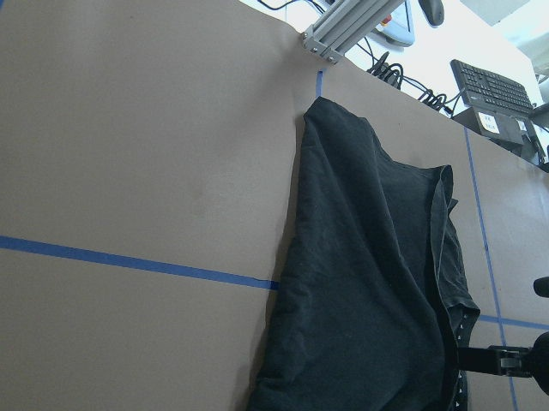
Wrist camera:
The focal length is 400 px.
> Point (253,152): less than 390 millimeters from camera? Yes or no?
no
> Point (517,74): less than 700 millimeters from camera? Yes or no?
no
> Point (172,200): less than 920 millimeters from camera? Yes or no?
yes
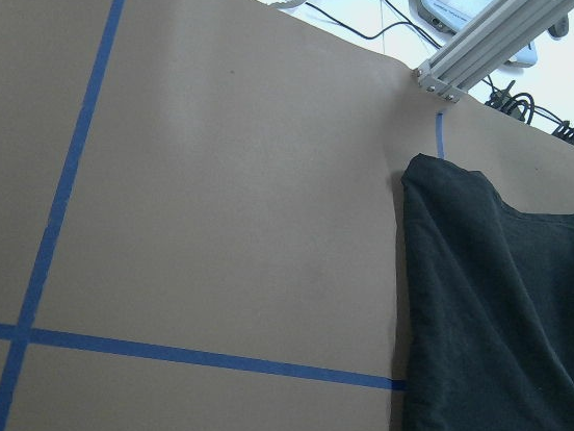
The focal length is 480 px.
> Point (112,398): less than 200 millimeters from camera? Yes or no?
no
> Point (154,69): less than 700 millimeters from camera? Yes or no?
yes
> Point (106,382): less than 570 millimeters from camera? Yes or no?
yes
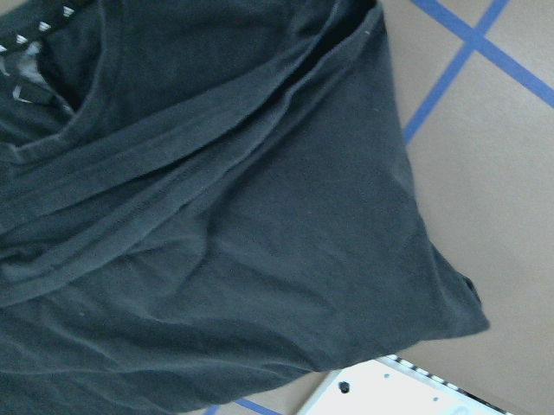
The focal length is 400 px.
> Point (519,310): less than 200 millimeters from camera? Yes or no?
no
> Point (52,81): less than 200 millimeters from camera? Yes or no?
no
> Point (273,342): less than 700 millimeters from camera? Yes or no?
yes
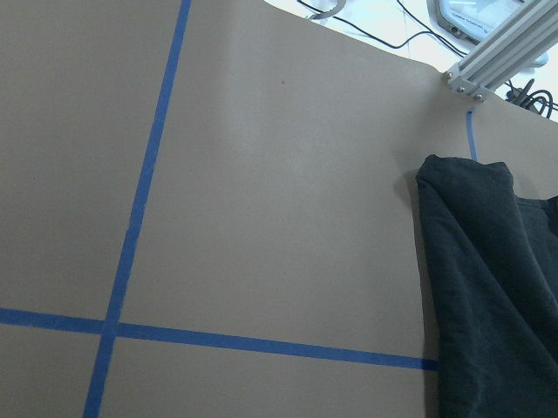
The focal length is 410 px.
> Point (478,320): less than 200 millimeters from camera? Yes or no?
no
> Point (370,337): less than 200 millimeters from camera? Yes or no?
no
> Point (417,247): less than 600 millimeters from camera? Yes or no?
yes
